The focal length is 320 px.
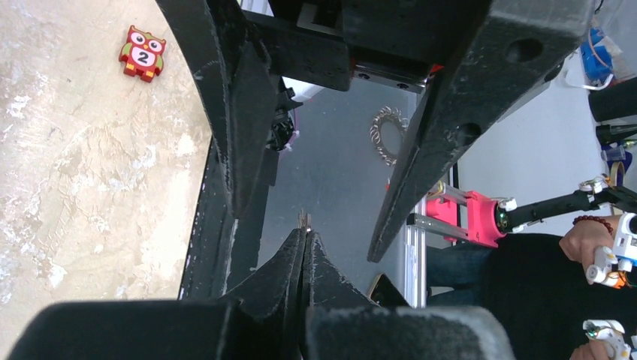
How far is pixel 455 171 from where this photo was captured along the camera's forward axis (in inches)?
104.54

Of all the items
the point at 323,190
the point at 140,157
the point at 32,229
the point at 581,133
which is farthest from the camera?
the point at 581,133

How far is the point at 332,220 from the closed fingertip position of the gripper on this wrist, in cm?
50.9

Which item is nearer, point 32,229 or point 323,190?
point 32,229

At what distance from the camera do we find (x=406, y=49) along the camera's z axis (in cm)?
11.2

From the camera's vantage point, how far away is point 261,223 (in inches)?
21.51

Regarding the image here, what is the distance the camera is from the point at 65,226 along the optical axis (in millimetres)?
384

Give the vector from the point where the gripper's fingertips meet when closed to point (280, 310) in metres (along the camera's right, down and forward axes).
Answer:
(-0.001, 0.002, -0.083)

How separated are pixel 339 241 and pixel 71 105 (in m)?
0.485

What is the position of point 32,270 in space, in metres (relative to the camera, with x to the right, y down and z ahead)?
(-0.328, 0.099, 0.360)

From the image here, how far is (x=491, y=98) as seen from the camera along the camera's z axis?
9.0 centimetres

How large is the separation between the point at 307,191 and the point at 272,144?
4.50 inches

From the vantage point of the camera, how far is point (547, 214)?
2.923ft

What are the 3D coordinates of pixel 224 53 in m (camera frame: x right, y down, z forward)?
(-0.033, -0.044, 0.108)

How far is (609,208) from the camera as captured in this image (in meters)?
0.852

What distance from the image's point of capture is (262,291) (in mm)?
79

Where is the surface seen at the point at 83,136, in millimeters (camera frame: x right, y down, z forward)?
(-310, -60, 412)

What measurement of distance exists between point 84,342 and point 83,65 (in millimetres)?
524

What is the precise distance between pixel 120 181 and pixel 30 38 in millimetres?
201

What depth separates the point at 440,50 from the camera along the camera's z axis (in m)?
0.108

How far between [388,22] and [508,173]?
8.475 feet

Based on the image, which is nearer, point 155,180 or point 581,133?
point 155,180

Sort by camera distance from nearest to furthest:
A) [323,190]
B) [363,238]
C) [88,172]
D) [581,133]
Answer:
[88,172]
[323,190]
[363,238]
[581,133]

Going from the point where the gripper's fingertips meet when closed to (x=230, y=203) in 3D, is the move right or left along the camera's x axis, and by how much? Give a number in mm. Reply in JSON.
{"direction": "left", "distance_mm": 38}

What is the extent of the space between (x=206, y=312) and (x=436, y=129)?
0.300 ft

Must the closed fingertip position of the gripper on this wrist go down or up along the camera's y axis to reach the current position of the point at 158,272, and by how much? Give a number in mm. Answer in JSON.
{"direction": "down", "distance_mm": 99}
